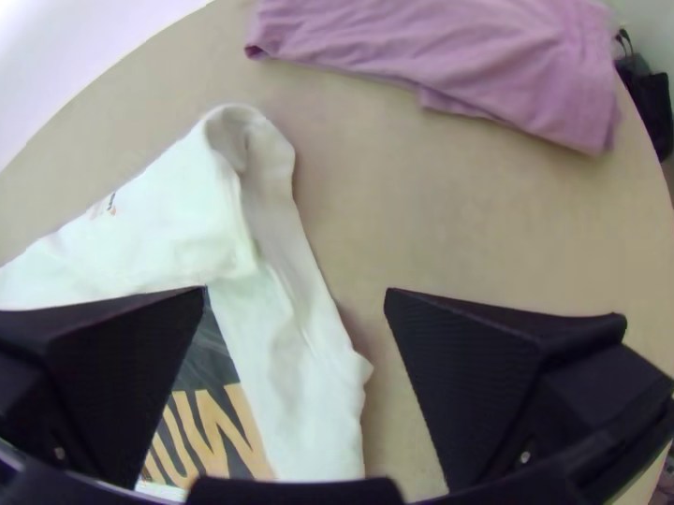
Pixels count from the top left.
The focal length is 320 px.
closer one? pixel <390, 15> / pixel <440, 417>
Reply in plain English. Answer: Pixel <440, 417> is in front.
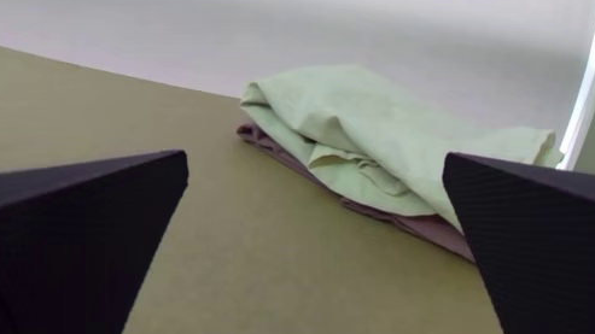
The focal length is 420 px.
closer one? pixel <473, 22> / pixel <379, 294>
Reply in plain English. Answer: Pixel <379, 294> is in front.
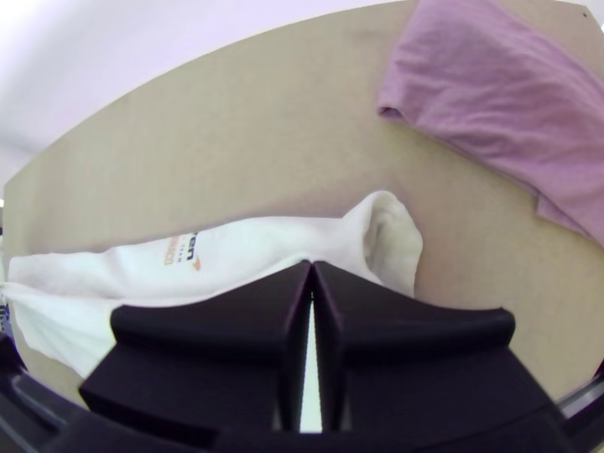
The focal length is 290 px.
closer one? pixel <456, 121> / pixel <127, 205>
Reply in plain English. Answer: Pixel <456, 121> is in front.
